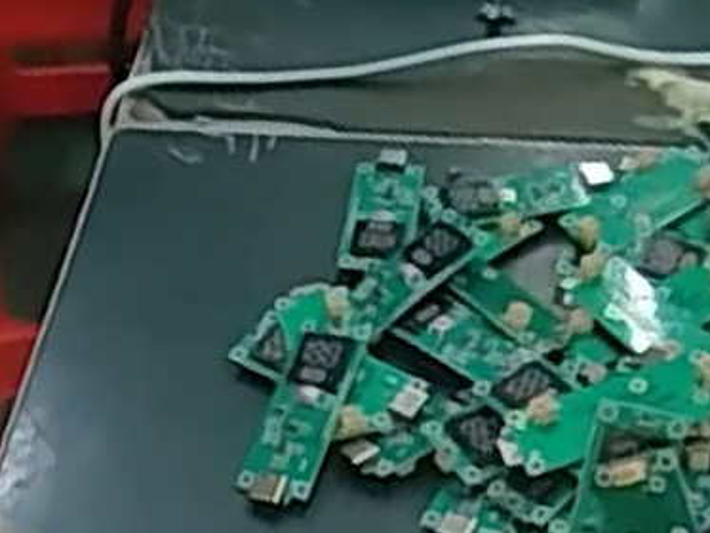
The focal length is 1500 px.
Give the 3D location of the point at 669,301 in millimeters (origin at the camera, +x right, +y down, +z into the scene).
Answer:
(78, 9, 374)

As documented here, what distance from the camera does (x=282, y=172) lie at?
0.444 m

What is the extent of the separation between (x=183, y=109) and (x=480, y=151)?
9.3cm

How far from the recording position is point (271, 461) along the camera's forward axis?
34.9 cm

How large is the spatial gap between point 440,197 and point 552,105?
6.1cm

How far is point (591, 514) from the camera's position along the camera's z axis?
313 millimetres

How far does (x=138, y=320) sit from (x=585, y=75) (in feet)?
0.527

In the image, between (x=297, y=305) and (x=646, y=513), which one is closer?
(x=646, y=513)

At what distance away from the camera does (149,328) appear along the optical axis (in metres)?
0.481

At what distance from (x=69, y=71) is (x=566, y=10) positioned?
109.5 cm

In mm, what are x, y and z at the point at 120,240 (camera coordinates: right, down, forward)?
(-73, -8, 467)

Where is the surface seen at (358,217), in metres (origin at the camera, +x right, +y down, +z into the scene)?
(0.001, -0.013, 0.409)

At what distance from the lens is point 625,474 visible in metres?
0.302

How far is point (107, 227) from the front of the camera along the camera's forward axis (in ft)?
1.533

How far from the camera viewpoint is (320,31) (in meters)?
0.482

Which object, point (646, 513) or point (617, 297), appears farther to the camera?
point (617, 297)

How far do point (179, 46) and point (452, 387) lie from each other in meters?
0.176

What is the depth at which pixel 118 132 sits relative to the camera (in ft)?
1.492

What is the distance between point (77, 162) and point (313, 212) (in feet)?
3.925

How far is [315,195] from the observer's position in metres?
0.444
